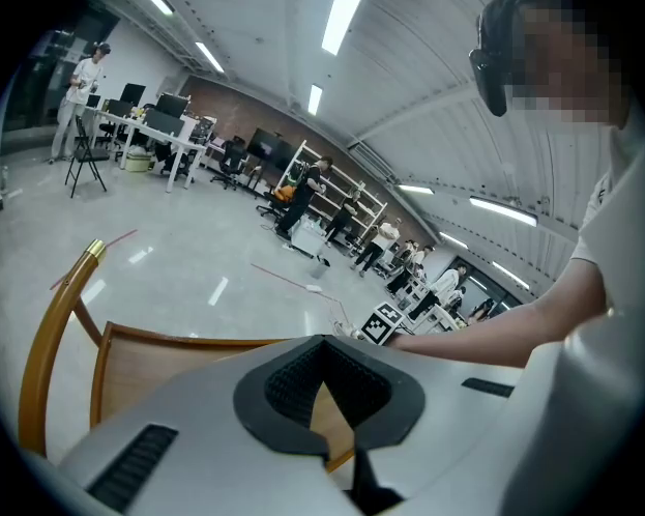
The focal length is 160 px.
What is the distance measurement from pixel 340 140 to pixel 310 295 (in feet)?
13.910

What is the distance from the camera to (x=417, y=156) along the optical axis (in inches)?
99.64

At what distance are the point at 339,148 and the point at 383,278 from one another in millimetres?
4039

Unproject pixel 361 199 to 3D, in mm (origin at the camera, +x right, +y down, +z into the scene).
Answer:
(1178, -1756, 4471)

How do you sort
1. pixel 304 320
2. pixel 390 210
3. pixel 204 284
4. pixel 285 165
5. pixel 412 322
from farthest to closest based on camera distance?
pixel 390 210 > pixel 285 165 > pixel 412 322 > pixel 304 320 > pixel 204 284

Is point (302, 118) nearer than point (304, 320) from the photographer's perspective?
No

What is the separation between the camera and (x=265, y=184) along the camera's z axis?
3914mm

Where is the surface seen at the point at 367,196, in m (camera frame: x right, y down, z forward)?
(1.313, -1.821, 4.369)

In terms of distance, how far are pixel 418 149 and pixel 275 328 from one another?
3.540 metres

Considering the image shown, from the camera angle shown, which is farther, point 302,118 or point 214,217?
point 302,118

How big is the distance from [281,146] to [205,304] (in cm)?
393.2

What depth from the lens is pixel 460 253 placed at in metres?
4.318

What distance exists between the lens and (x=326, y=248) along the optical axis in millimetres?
3756

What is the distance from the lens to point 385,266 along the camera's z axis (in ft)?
15.605

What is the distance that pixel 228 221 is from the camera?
1.997 m

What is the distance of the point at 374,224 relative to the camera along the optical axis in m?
4.703

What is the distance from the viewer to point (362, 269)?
3553mm

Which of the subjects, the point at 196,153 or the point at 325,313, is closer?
the point at 325,313

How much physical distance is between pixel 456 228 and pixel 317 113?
193.34 inches

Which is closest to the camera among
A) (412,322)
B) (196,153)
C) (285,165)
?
(196,153)

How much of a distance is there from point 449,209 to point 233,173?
5353 mm

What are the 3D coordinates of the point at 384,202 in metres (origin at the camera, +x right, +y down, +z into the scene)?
(1.966, -1.758, 4.638)

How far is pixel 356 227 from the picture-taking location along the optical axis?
465.3 cm
